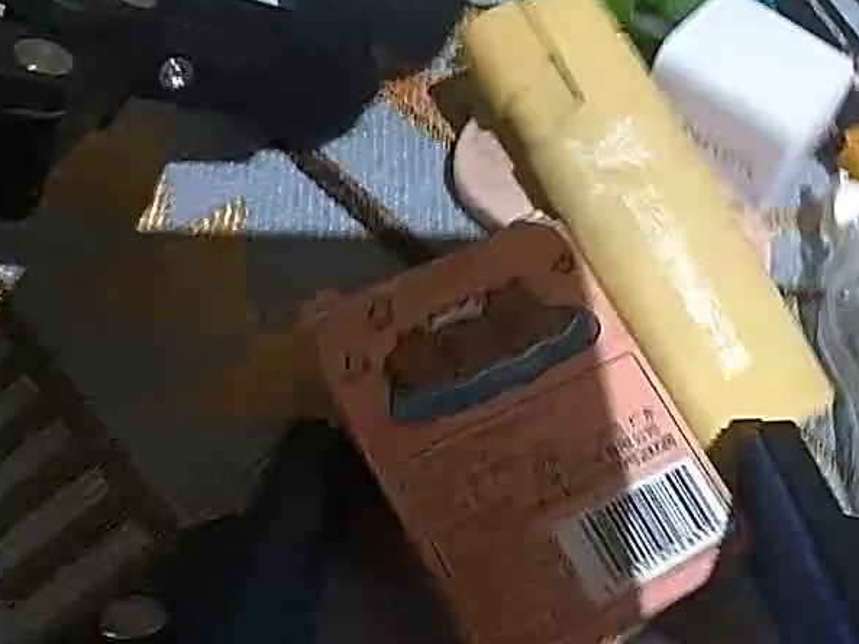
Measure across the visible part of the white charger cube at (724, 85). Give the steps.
True size ≈ 3.0 cm
Endpoints: (662, 47), (819, 143)
Apparent size = sqrt((819 - 662)^2 + (143 - 47)^2) = 184 px
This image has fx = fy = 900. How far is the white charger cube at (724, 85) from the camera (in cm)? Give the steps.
Distance from the camera = focal length * true size / apparent size = 900 * 3.0 / 184 = 14.7 cm
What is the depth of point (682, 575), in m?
0.103
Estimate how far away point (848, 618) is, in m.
0.078
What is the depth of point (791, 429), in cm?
11.1
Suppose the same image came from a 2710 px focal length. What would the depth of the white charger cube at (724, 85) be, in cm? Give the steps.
Distance from the camera = focal length * true size / apparent size = 2710 * 3.0 / 184 = 44.2 cm
